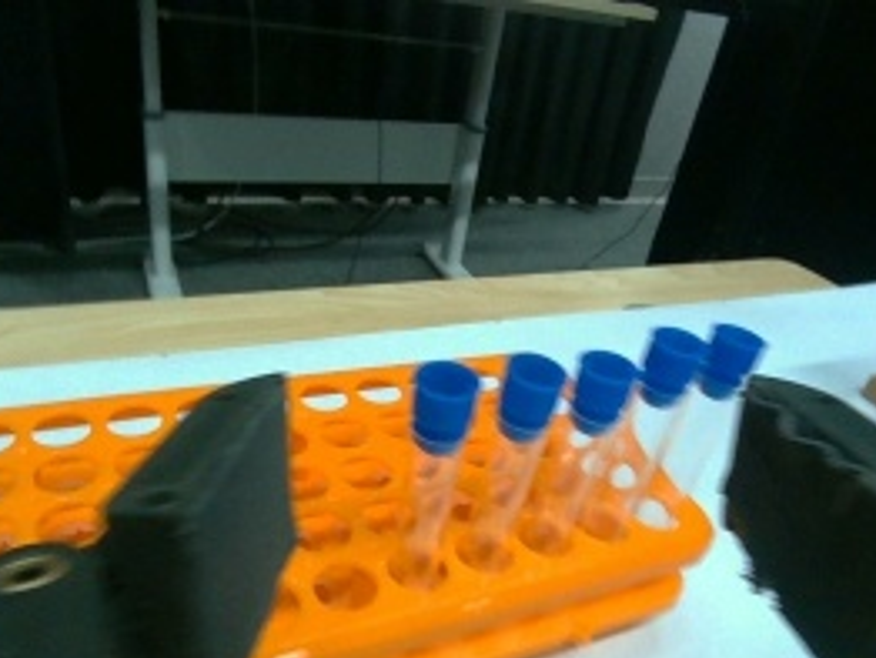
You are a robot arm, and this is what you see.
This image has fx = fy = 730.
Determine the physical width of the blue cap seen at (x=446, y=382). Use cm. Number only. -> 1.4
How long is the blue cap seen at (x=446, y=382) in actual size? Use cm. Number only. -> 2.2
Depth-wise, the orange rack or the blue cap seen at (x=446, y=382): which comes first? -> blue cap
What's the camera depth reading for the blue-capped test tube seen at (x=580, y=459)? Use cm. Number only. -> 20.4
